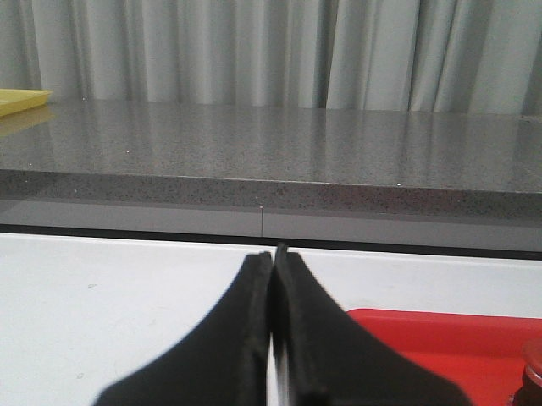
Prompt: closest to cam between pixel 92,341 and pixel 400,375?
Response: pixel 400,375

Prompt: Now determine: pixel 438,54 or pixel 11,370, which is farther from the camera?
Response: pixel 438,54

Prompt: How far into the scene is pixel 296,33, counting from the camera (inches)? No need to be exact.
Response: 43 inches

